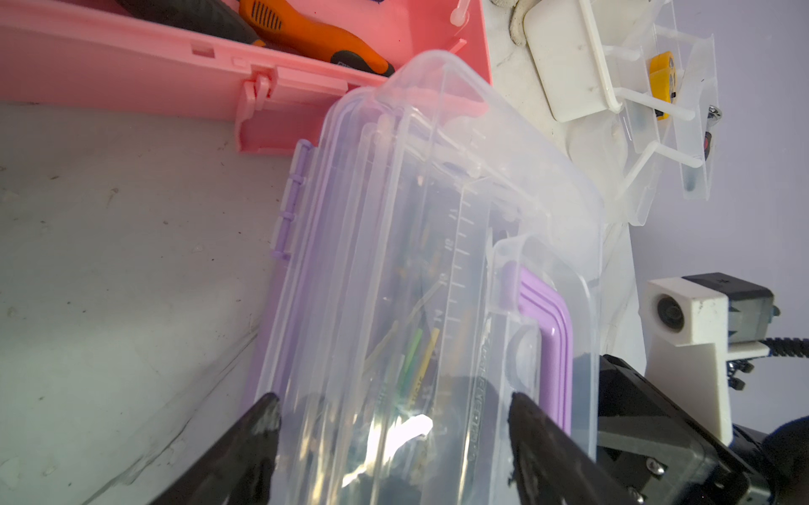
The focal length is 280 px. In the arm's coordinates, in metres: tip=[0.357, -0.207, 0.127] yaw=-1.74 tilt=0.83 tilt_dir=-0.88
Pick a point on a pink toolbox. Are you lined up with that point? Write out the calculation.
Pink toolbox: at (82, 55)
Where the gripper would land if lowered straight down: (302, 350)
Offset right in the image ≈ -0.095 m
Offset up in the image ≈ 0.112 m
Image right, in the arm's axes = (cos(yaw), sin(yaw)) = (cos(-1.74), sin(-1.74)) = (-0.168, -0.986)
Image up, in the arm's axes = (-sin(yaw), cos(yaw)) = (0.986, -0.168)
Move = offset right × image right + offset up × image up = -0.095 × (-0.168, -0.986) + 0.112 × (0.986, -0.168) = (0.126, 0.075) m
Target = tip + move = (0.357, -0.207) + (0.126, 0.075) = (0.483, -0.132) m
Length of the move = √(0.126² + 0.075²) = 0.147 m
Lined up (within 0.02 m)? 0.147 ≥ 0.02, so no
